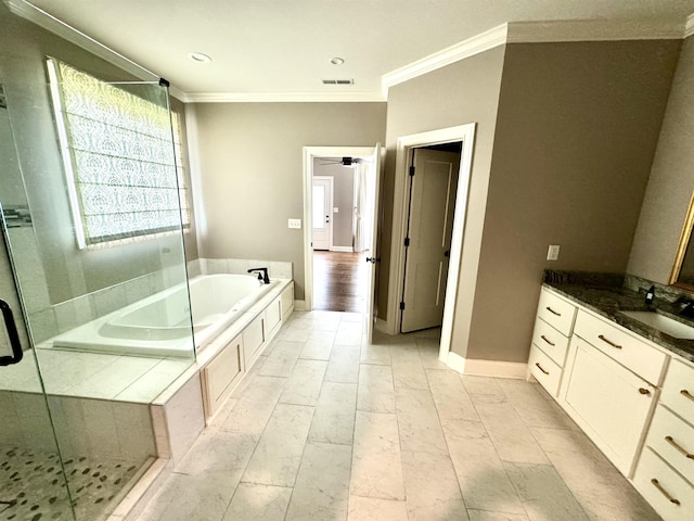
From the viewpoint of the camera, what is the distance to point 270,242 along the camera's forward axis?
3.45 meters

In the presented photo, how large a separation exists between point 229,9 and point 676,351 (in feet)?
9.66

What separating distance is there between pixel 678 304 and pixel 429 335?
1824mm

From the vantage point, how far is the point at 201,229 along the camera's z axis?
136 inches

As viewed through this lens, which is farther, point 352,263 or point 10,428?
point 352,263

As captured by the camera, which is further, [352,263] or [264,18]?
[352,263]

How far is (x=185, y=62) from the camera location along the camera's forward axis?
2.35 meters

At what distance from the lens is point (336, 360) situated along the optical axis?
2.46m

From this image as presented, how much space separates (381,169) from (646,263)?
2.10m

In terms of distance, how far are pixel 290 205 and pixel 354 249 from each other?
422cm

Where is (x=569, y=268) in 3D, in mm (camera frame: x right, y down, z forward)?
(1699, 62, 2055)

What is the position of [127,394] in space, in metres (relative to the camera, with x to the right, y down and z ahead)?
(-1.18, 0.72, 1.45)

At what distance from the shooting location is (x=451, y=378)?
7.45ft

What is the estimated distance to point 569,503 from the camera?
1332 millimetres

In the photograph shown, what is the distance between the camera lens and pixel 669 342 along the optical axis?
121 centimetres

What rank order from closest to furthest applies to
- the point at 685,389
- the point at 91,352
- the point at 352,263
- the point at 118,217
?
1. the point at 685,389
2. the point at 91,352
3. the point at 118,217
4. the point at 352,263

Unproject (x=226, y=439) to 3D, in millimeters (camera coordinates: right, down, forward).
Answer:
(-736, 1087, 1642)

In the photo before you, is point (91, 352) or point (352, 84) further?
point (352, 84)

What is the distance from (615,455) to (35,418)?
3089mm

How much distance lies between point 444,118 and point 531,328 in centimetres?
185

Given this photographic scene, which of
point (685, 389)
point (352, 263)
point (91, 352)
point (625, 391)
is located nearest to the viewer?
point (685, 389)

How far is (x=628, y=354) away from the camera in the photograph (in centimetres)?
141

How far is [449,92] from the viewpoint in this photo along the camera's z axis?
7.06ft
